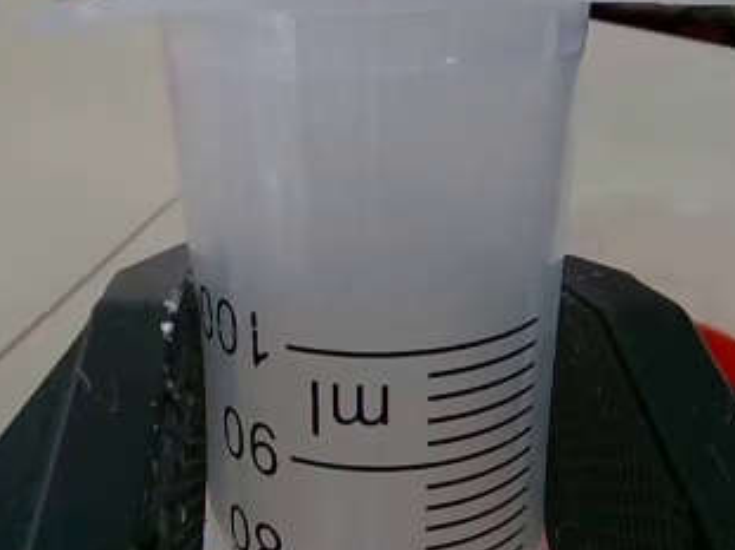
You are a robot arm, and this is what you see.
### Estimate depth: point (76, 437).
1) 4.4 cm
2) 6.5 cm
2

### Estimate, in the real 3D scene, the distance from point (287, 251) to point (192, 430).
1.9 cm.

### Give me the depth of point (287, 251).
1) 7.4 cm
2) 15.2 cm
1

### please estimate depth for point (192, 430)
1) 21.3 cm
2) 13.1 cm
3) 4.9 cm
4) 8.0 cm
4

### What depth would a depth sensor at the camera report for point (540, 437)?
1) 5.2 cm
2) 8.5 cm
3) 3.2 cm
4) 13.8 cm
2

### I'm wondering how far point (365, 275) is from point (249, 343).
1.3 cm.

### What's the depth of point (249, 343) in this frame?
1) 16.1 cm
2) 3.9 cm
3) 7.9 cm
3

